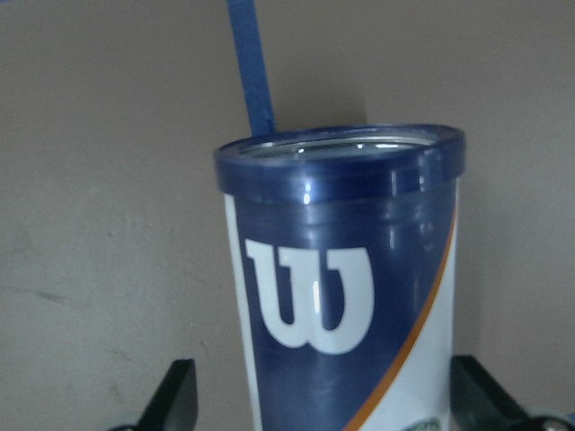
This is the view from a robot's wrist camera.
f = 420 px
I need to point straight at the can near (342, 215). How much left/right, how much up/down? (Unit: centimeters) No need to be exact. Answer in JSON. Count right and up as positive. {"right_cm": 0, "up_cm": 6}
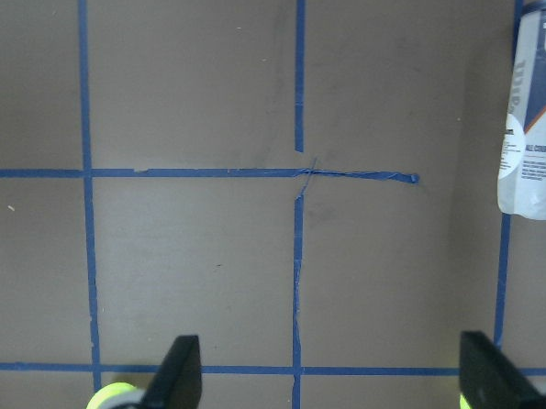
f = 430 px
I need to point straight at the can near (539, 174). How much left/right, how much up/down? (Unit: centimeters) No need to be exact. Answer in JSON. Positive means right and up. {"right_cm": 22, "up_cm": 5}
